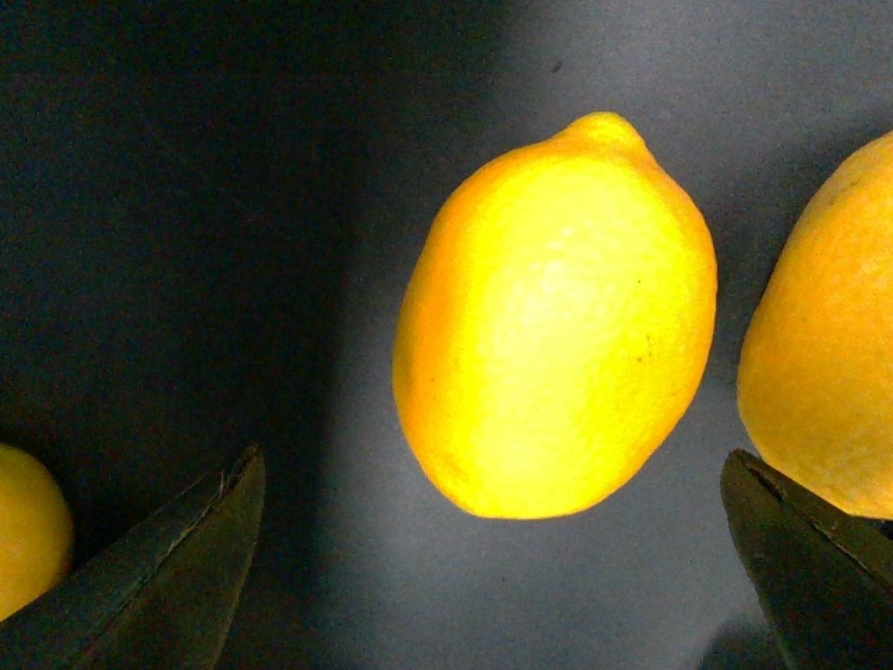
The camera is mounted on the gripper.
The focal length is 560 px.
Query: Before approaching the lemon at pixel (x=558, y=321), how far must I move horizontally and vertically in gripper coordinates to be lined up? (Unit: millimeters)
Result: right: 11 and up: 26
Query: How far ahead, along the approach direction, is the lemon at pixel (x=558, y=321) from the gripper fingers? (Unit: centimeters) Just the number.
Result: 0.6
